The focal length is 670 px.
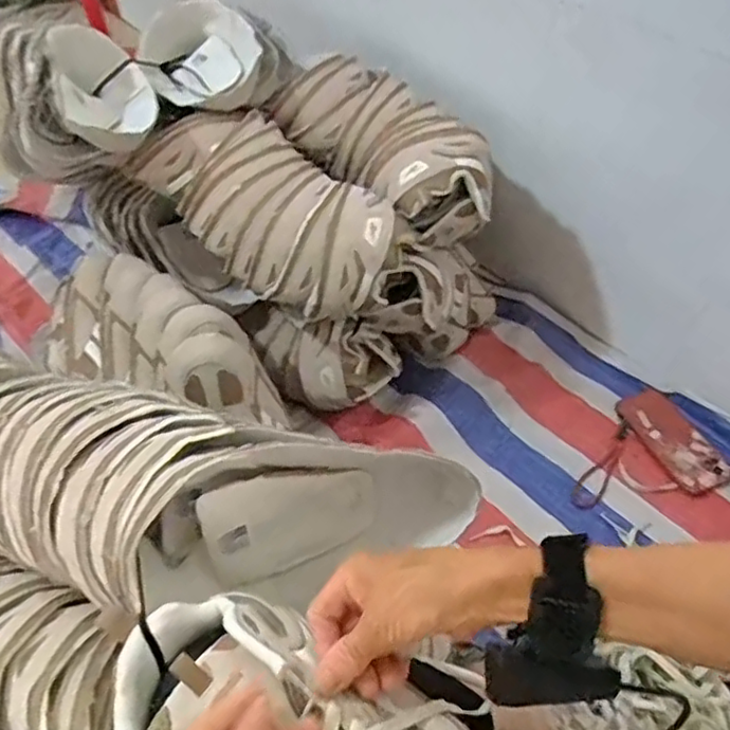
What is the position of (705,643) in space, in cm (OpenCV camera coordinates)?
(16.5, 13.5, 32.6)

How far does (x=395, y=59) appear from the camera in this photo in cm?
101.9

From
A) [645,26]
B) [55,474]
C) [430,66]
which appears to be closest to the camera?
[55,474]

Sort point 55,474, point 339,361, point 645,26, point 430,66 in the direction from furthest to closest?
point 430,66, point 339,361, point 645,26, point 55,474

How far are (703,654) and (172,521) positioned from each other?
37.0 cm

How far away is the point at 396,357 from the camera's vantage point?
0.917m

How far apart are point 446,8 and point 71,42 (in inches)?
18.71

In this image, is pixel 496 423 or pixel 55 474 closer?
pixel 55 474

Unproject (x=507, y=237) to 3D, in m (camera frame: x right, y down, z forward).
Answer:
(0.223, -0.200, 1.051)

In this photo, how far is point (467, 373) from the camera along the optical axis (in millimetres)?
955

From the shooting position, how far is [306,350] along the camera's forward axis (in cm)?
86.3

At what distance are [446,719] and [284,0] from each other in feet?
3.622

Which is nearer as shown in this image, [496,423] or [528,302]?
[496,423]

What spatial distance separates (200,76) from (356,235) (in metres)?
0.397

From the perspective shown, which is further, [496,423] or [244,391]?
[496,423]

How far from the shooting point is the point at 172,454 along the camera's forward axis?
455 millimetres

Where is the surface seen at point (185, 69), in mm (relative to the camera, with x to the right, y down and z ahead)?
(-254, -419, 951)

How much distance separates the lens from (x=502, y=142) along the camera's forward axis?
3.120 ft

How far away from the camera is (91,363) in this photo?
822 millimetres

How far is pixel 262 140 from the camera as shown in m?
0.807

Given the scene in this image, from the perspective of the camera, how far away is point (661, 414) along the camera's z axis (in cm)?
90.6

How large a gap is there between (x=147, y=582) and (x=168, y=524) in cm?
4.8

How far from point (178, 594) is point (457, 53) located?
0.757 meters
